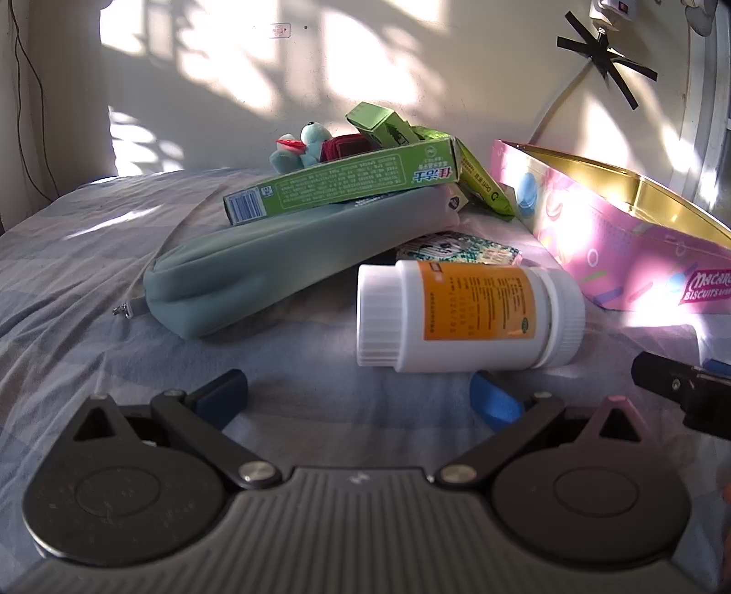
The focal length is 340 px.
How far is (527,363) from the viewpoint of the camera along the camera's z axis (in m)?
0.140

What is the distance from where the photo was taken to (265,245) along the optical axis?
0.166m

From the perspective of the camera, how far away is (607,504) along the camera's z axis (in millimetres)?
41

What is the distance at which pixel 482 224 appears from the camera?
1.020ft

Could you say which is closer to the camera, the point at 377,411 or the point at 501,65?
the point at 377,411

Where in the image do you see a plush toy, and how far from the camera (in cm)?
(301, 143), 38.7 cm

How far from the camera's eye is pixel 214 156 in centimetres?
49.0

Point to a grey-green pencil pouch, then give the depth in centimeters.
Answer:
[283, 256], 16.9 centimeters

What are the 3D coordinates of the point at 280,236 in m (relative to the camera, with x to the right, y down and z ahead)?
(-0.040, -0.029, 0.171)

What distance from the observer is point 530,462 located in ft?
0.190

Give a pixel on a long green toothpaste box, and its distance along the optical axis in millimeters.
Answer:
(342,184), 243 millimeters

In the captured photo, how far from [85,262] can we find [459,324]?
1.031 feet

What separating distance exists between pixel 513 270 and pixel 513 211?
24.6 centimetres

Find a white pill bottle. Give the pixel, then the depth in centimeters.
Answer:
(465, 315), 13.2 centimeters

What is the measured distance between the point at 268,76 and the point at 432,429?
49.6cm

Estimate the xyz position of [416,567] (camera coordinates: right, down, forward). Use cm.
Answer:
(0.9, 4.0, 3.8)

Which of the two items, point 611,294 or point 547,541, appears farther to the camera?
point 611,294

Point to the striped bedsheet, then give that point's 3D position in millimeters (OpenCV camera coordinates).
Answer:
(69, 274), at (-258, -18, 224)

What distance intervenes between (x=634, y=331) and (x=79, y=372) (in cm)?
35.8

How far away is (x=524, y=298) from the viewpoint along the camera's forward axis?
0.438 feet

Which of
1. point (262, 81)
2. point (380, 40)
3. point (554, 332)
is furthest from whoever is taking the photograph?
point (262, 81)

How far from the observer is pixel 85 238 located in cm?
28.1
